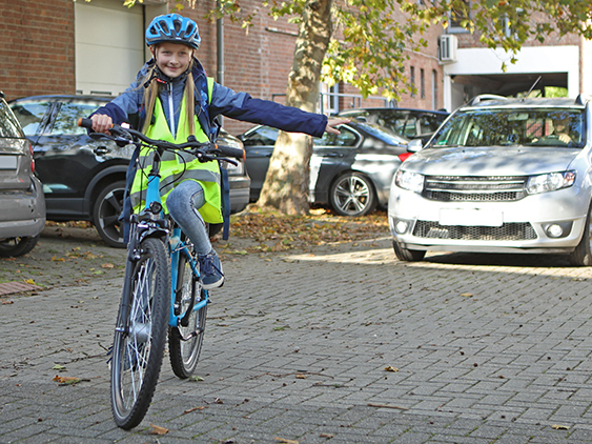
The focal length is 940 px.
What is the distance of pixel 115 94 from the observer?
17770mm

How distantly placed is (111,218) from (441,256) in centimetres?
388

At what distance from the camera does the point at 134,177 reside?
180 inches

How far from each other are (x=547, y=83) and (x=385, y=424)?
5302 cm

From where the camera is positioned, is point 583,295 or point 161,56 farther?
point 583,295

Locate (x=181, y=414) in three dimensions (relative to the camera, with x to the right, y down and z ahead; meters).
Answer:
(-0.52, 0.88, 4.26)

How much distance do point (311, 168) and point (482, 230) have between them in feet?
23.5

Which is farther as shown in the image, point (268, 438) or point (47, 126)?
point (47, 126)

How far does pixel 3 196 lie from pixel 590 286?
18.2 feet

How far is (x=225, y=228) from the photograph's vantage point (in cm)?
484

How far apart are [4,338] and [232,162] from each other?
8.24 feet

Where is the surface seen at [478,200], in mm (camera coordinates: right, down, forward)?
(1796, -212, 9287)

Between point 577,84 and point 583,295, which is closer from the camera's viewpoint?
point 583,295

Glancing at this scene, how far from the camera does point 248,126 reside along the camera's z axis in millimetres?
21833

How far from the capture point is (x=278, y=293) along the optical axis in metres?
8.20

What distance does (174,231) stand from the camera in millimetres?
4531

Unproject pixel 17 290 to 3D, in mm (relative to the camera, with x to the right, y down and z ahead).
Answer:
(-2427, 600, 8084)

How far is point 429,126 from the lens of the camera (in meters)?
18.3

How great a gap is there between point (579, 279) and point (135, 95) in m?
5.70

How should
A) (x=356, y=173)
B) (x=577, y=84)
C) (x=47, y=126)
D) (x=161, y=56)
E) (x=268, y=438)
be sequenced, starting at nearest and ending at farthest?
1. (x=268, y=438)
2. (x=161, y=56)
3. (x=47, y=126)
4. (x=356, y=173)
5. (x=577, y=84)

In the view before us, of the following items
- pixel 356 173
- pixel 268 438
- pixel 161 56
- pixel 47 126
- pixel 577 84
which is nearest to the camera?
pixel 268 438

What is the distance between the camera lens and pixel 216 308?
7356 millimetres

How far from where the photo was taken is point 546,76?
5017 centimetres
